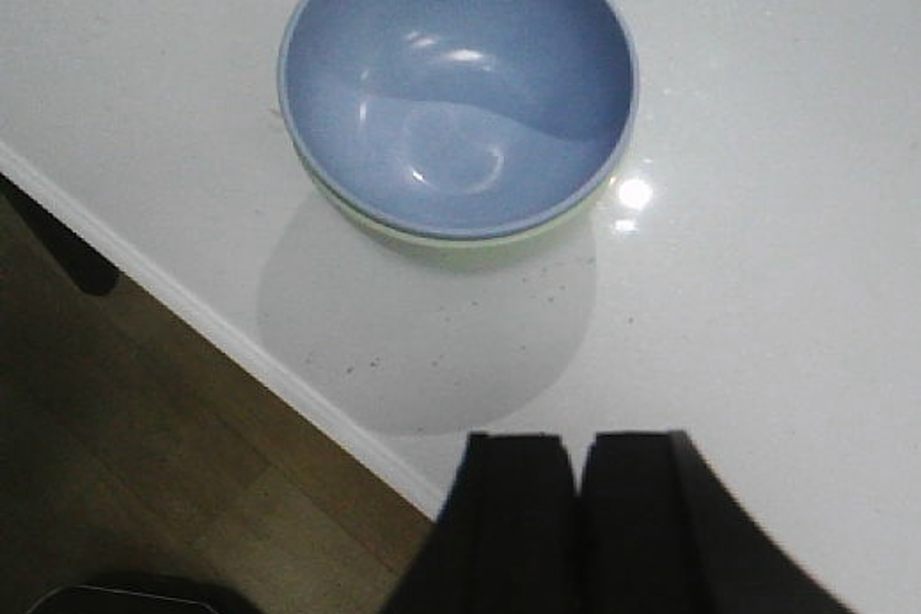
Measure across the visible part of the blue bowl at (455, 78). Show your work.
Actual size ≈ 13.4 cm
Opposite edges: (279, 83), (634, 83)
Size in the image = 634 - 279 = 355 px
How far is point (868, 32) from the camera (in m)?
0.454
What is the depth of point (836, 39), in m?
0.450
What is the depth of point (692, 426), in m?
0.348
